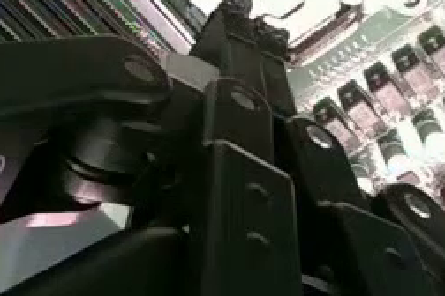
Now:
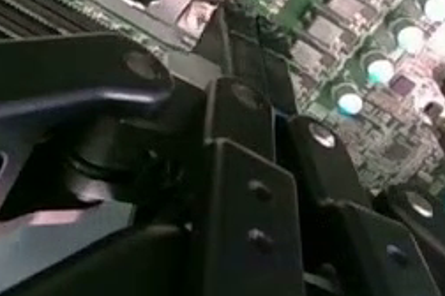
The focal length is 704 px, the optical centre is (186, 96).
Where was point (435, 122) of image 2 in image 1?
hidden
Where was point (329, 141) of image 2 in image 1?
on the gripper
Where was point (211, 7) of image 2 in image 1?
hidden
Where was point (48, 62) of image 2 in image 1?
on the gripper
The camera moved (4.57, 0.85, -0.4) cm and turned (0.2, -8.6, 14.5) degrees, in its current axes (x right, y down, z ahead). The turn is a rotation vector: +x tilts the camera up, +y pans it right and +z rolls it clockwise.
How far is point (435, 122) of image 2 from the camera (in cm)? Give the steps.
Same point in image 1: hidden, so can't triangulate
Depth by eye ≈ 24.0 cm
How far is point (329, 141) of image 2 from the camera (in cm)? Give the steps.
Same point in image 1: it moves with the camera, so can't triangulate
Depth by eye ≈ 12.3 cm
